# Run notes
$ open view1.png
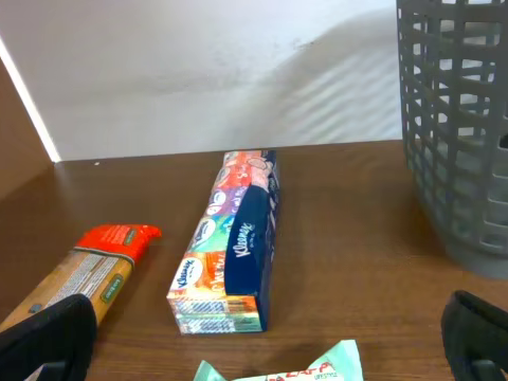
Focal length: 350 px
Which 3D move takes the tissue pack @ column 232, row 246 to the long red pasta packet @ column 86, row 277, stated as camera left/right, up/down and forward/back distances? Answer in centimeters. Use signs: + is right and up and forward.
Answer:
(-14.3, -3.4, 2.3)
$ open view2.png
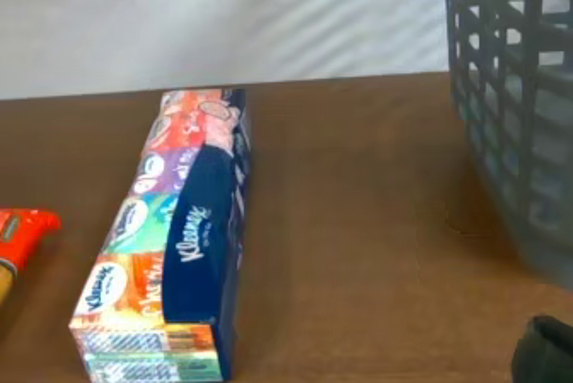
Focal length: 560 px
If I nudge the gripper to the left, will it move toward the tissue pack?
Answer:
yes
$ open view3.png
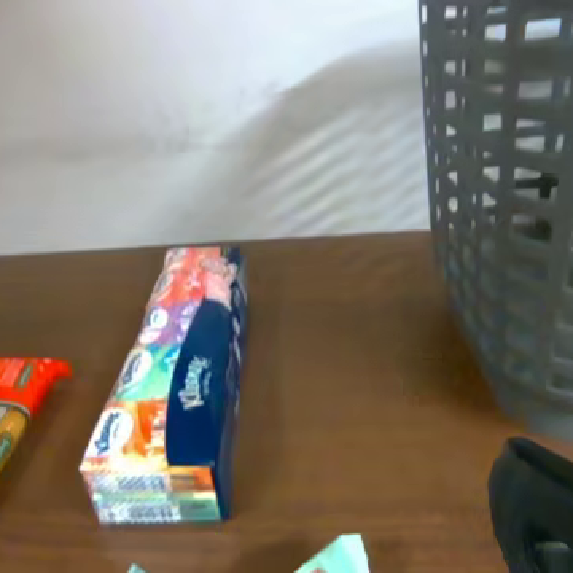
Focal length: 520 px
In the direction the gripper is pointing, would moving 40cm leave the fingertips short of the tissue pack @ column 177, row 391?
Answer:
no
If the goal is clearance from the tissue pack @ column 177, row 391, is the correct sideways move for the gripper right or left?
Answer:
right
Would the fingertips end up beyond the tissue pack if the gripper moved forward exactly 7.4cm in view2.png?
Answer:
no
